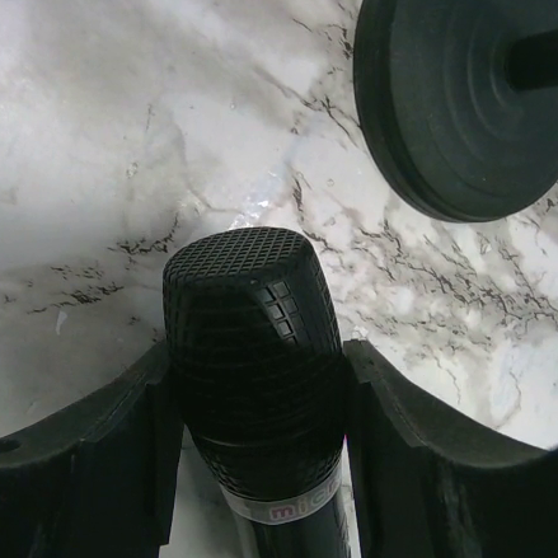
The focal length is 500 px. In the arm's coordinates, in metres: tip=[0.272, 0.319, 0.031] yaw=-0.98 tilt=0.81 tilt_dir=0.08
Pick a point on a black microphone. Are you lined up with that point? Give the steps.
Black microphone: at (259, 371)
Where the gripper would land, going straight down: (266, 352)
Offset right in the picture ≈ -0.016 m
Offset up in the picture ≈ 0.007 m (measured in the arm's xy plane; from this camera angle, the point appears below the landing spot)
Picture right, in the arm's axes = (cos(yaw), sin(yaw)) = (cos(-0.98), sin(-0.98)) = (0.557, -0.830)
Picture up, in the arm's axes = (-sin(yaw), cos(yaw)) = (0.830, 0.557)
Move = offset right * picture right + offset up * picture up = -0.016 * (0.557, -0.830) + 0.007 * (0.830, 0.557) = (-0.003, 0.017) m
Goal = tip + move = (0.272, 0.319) + (-0.003, 0.017) = (0.269, 0.336) m
Length of the move = sqrt((-0.003)^2 + 0.017^2) = 0.017 m
Lined up (within 0.02 m)? 0.017 < 0.02, so yes
